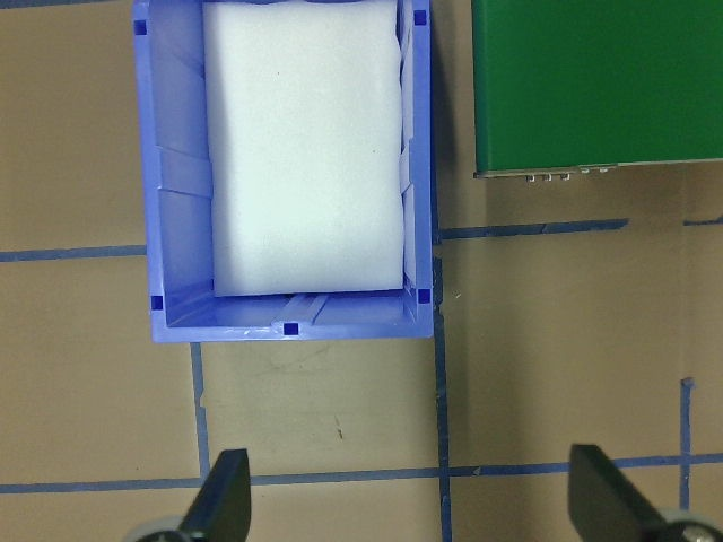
<question>is the point at (175,192) nearer to camera compared to the point at (537,199)
Answer in JSON.</question>
<answer>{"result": true}</answer>
<question>What's the camera's distance to the point at (286,378), in mm? Answer in JSON.</question>
<answer>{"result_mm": 519}</answer>
<question>Less than 300 millimetres from the camera: is that where the point at (189,210) is? Answer in JSON.</question>
<answer>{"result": false}</answer>
<question>Please estimate how far the point at (286,378) lies from the point at (554,115). Answer in mm. Answer in JSON.</question>
<answer>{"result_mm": 341}</answer>
<question>depth from camera for the point at (554,115)
Answer in mm. Answer in JSON.</question>
<answer>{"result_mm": 417}</answer>
<question>Looking at this photo, what's the depth of the point at (608,70), in mm? Answer in JSON.</question>
<answer>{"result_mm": 413}</answer>
<question>Checking: how far is the point at (403,160) from my camera right now, in mm? Answer in JSON.</question>
<answer>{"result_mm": 441}</answer>
